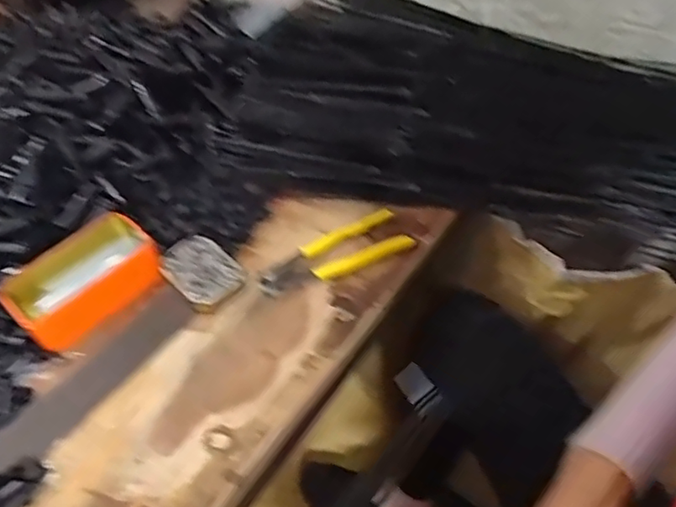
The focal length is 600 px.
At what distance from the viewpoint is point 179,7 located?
0.917 meters

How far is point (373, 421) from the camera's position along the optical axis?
43.74 inches

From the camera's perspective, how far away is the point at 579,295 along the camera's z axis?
61.4 cm

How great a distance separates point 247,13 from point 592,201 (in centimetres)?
54.7

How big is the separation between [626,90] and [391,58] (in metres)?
0.272

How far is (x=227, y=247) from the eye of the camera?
64.5cm

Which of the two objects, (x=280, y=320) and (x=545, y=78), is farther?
(x=545, y=78)

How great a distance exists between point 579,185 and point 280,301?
343 millimetres

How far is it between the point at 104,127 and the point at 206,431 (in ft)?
1.290

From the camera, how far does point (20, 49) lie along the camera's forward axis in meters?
0.778

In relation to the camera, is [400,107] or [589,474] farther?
[400,107]

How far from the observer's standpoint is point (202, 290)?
1.985 feet

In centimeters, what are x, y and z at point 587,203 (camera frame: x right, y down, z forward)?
(26.6, -5.3, 63.5)

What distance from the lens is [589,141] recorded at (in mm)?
648

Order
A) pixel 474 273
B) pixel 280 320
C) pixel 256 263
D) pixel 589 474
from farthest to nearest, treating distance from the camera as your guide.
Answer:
pixel 474 273
pixel 256 263
pixel 280 320
pixel 589 474

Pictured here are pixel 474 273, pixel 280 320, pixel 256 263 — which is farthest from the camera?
pixel 474 273

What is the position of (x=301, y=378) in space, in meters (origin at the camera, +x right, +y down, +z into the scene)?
(-0.033, 0.114, 0.546)

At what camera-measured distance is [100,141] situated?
2.319ft

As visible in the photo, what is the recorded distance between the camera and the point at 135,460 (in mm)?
509

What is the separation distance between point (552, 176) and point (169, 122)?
45.4 centimetres

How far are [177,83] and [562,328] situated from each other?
546 mm

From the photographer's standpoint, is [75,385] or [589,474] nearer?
[589,474]

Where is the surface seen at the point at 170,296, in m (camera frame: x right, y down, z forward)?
(-0.177, 0.046, 0.631)
